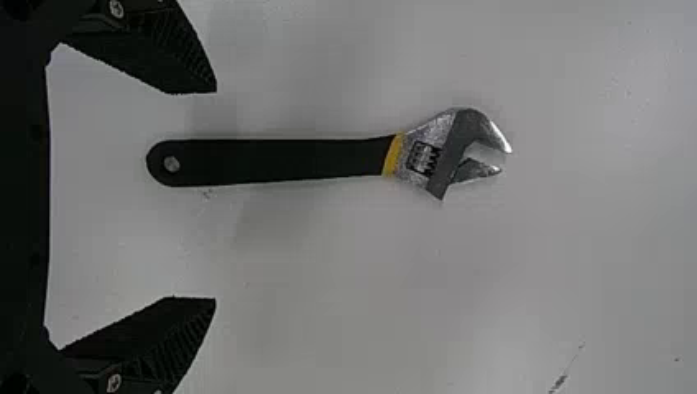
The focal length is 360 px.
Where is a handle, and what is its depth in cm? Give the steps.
Pixel: (189, 163)
Endpoints: (148, 164), (383, 160)
Apparent size = √((383 − 148)² + (164 − 160)²) = 235 px
Real size ≈ 12.7 cm
Depth = focal length × real size ÷ apparent size = 360 × 12.7 ÷ 235 = 19.5 cm
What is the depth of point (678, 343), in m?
0.230
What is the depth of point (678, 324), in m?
0.227
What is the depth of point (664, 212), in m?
0.211
